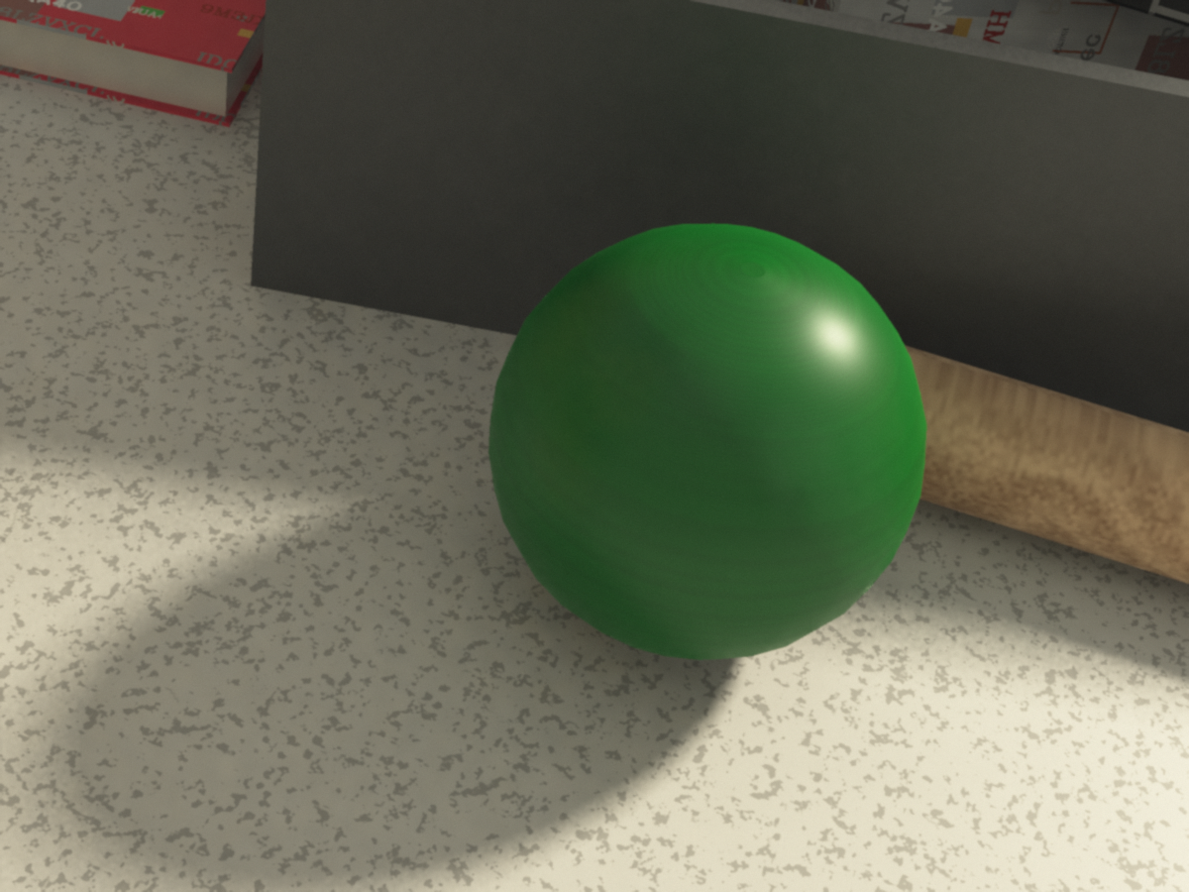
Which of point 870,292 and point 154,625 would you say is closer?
point 154,625

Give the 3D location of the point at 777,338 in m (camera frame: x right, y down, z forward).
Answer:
(0.025, -0.015, 0.266)

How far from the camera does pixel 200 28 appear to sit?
393 mm

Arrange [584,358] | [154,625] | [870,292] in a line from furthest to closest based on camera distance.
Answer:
1. [870,292]
2. [154,625]
3. [584,358]

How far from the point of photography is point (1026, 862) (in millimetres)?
288

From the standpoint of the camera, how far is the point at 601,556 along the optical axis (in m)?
0.271

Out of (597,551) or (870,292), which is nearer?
(597,551)

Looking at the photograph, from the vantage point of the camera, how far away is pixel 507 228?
34.3cm

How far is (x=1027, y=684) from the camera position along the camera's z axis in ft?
1.034

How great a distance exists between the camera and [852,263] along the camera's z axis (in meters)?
0.342

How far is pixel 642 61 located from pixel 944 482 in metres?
0.088

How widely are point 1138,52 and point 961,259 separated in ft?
0.373

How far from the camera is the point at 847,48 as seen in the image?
31.3 cm

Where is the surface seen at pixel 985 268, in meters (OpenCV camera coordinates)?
(0.069, -0.031, 0.340)

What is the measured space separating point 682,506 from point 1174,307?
0.124 m

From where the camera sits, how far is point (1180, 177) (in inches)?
12.74

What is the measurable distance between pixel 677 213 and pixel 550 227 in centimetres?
2.3
